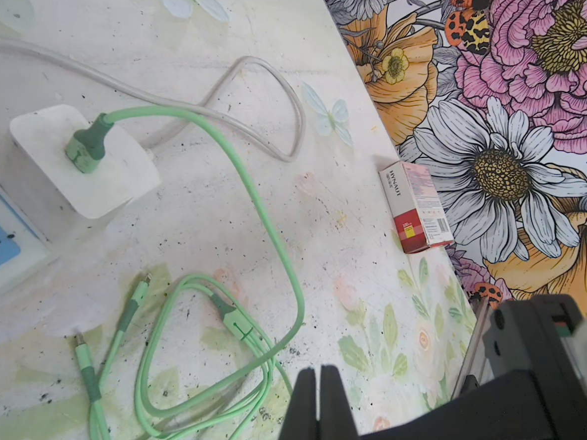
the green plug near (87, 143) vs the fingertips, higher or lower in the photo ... higher
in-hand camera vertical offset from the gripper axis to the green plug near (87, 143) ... up: 38 mm
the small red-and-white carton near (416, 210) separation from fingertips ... 445 mm
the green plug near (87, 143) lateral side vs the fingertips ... left
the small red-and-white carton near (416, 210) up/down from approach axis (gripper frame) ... down: 158 mm
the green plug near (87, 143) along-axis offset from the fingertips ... 92 mm
